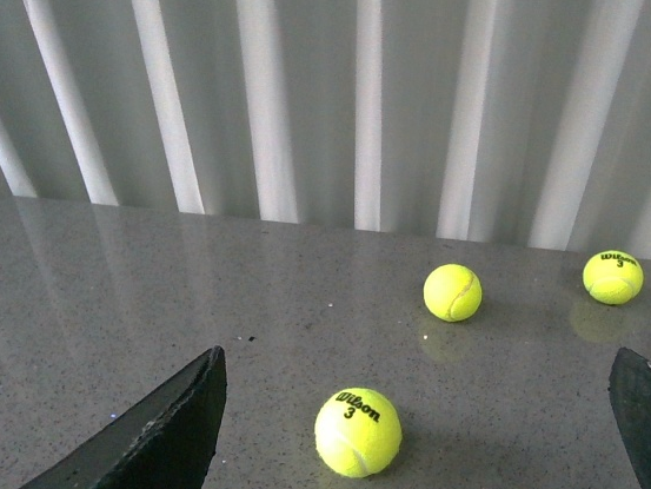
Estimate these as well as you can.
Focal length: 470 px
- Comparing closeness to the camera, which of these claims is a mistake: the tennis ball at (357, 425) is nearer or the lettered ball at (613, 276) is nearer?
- the lettered ball is nearer
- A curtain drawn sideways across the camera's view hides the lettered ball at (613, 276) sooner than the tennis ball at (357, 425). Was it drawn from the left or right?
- right
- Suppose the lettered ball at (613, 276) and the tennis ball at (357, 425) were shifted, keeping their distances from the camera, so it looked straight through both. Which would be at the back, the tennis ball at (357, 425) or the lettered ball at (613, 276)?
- the lettered ball
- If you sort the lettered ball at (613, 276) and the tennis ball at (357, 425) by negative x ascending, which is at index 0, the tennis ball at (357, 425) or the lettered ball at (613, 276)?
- the lettered ball
